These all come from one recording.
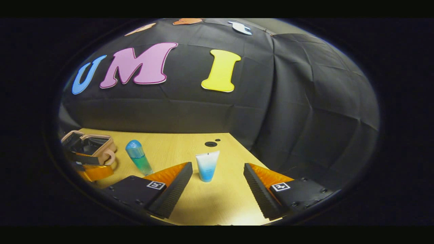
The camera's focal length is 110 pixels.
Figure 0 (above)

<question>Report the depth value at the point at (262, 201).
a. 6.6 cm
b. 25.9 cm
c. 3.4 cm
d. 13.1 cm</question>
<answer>a.</answer>
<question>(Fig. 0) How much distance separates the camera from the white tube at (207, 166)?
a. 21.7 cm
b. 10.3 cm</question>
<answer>a.</answer>
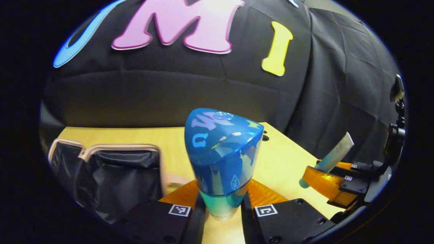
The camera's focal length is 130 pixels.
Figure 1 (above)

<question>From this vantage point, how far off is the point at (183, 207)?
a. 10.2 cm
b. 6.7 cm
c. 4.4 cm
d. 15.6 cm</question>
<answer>b.</answer>
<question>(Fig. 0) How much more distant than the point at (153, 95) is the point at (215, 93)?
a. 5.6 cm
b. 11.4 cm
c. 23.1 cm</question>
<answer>b.</answer>
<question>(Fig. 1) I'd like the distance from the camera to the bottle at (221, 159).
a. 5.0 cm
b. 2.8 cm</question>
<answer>a.</answer>
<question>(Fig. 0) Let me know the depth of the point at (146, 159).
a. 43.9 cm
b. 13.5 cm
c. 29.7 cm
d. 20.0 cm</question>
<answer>d.</answer>
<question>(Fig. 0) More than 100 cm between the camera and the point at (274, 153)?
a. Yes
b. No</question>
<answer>b.</answer>
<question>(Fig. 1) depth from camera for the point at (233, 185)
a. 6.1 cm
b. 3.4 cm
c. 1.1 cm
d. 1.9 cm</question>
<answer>a.</answer>
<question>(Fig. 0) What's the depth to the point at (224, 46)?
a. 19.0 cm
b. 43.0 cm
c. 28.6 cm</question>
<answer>b.</answer>
